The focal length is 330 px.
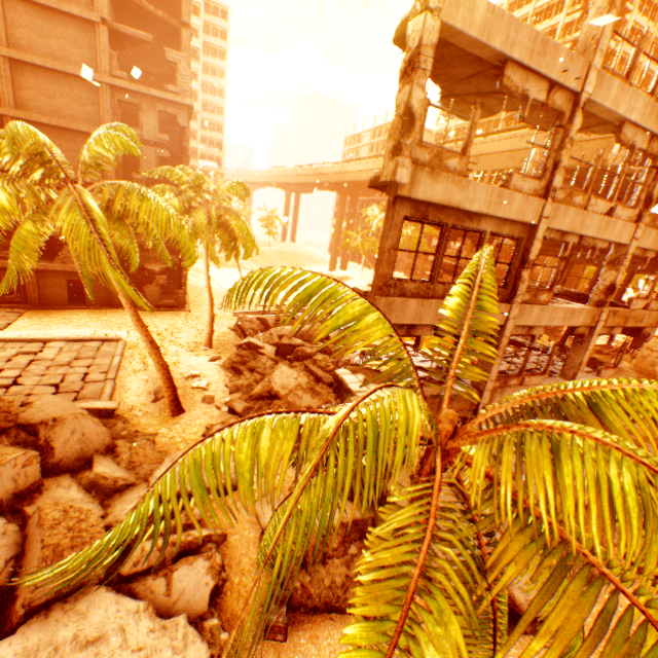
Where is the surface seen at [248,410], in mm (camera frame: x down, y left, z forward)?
(3513, 3469, 14141)

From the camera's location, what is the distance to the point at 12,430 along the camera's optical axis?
9672mm

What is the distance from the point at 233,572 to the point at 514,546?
8.27 metres

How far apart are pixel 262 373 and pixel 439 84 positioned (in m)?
13.6

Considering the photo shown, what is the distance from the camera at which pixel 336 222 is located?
6856cm

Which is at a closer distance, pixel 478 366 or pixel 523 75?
pixel 523 75

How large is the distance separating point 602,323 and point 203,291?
33501 mm

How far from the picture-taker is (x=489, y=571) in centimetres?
269

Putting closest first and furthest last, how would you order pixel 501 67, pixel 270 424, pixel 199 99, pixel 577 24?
pixel 270 424 → pixel 501 67 → pixel 577 24 → pixel 199 99

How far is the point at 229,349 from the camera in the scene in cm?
2169

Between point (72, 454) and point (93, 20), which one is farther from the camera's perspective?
point (93, 20)

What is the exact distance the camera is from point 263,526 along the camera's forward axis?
30.9 feet

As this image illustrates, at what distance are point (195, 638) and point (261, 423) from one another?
684 cm

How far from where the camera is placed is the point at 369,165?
2044 inches

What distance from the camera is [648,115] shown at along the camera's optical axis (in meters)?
9.62

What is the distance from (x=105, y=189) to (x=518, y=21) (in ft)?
42.0

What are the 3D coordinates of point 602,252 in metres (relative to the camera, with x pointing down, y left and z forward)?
(-3.96, -14.16, 17.00)

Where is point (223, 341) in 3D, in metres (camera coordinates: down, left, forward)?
(0.87, 7.12, 22.22)

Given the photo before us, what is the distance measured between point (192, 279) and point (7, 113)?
22.2 meters

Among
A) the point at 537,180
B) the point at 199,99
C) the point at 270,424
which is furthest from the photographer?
the point at 199,99

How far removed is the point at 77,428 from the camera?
31.5ft

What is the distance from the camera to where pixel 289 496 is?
375cm

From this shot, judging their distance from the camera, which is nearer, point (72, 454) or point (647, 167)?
point (72, 454)
